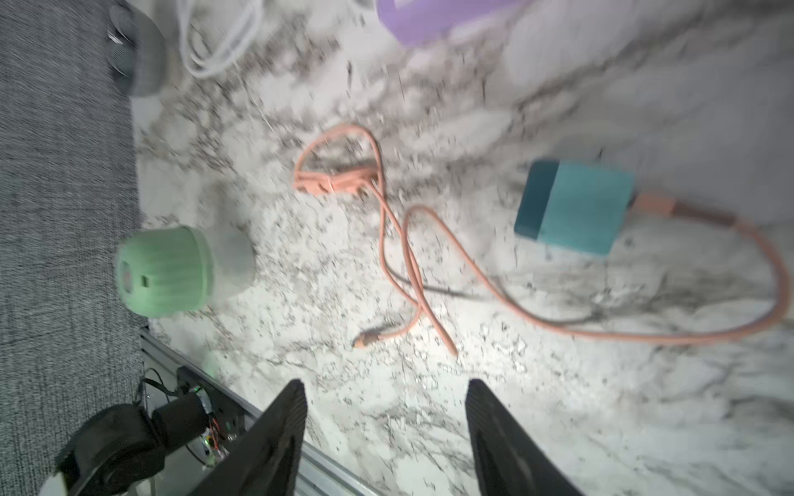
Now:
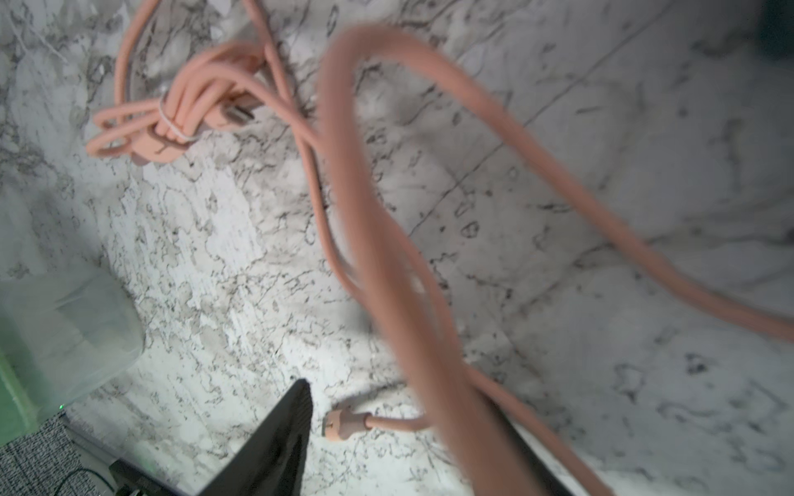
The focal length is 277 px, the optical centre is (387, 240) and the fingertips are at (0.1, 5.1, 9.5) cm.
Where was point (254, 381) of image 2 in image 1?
[319, 315]
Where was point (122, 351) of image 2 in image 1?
[231, 284]
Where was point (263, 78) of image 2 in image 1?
[374, 181]
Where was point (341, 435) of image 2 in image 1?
[364, 343]
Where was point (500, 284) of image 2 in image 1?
[446, 283]
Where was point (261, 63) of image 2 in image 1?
[374, 175]
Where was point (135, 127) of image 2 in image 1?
[314, 183]
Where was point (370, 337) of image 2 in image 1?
[389, 298]
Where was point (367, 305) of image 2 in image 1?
[392, 282]
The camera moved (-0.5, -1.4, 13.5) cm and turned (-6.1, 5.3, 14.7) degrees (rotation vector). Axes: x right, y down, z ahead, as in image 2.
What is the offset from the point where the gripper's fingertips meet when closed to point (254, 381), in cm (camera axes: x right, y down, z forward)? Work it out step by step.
In image 1: (319, 315)
Lens distortion: small
Without the rotation = (319, 315) rotated by (6.1, -5.3, -14.7) degrees = (311, 304)
Parallax in y = 304 - 381 = -77 px
Pixels from centre = 304 - 240 = 64 px
Depth = (focal length · move down - pixels from centre · move ahead) / parallax = (277 · (-1.4) - 64 · 13.5) / (-77) = (-387.8 - 864) / (-77) = -1251.8 / (-77) = 16.3 cm
Right of the camera ≈ -7.7 cm
Down from the camera ≈ 7.7 cm
From the fingertips = (right, down, depth) - fingertips = (-7.7, 7.7, 16.3) - (0.1, 5.1, 9.5) = (-7.8, 2.6, 6.8) cm
Is that point where the fingertips would close? no
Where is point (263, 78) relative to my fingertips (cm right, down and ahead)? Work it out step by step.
In image 1: (374, 181)
Lens distortion: small
Without the rotation = (374, 181) rotated by (6.1, -5.3, -14.7) degrees = (329, 158)
Parallax in y = 158 - 78 = 80 px
Pixels from centre = 158 - 240 = -82 px
Depth = (focal length · move down - pixels from centre · move ahead) / parallax = (277 · (-1.4) - (-82) · 13.5) / 80 = (-387.8 - (-1107)) / 80 = 719.2 / 80 = 9.0 cm
Right of the camera ≈ -4.0 cm
Down from the camera ≈ -4.9 cm
From the fingertips = (right, down, depth) - fingertips = (-4.0, -4.9, 9.0) - (0.1, 5.1, 9.5) = (-4.1, -10.0, -0.5) cm
Is that point where the fingertips would close? no
